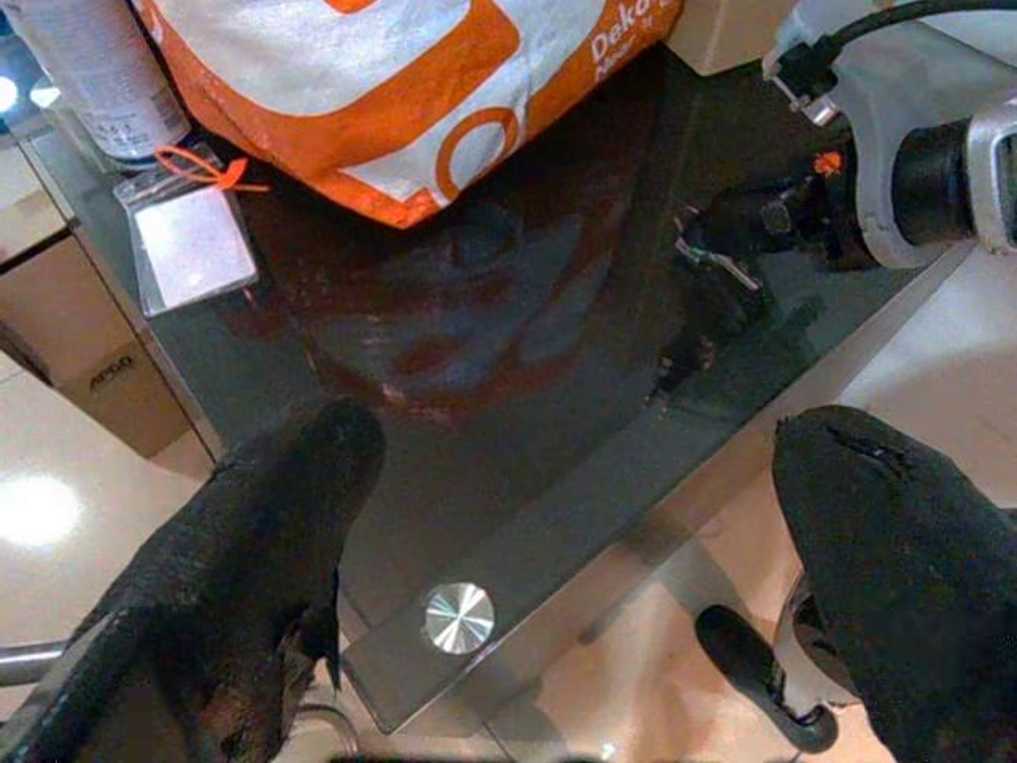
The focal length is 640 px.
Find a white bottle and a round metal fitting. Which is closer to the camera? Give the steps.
White bottle: at (96, 80), depth ≈ 33.4 cm
Round metal fitting: at (460, 619), depth ≈ 27.0 cm
Depths: 27.0 < 33.4
Answer: round metal fitting
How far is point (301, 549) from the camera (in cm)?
7.4
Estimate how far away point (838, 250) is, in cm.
27.4
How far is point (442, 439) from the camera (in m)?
0.310
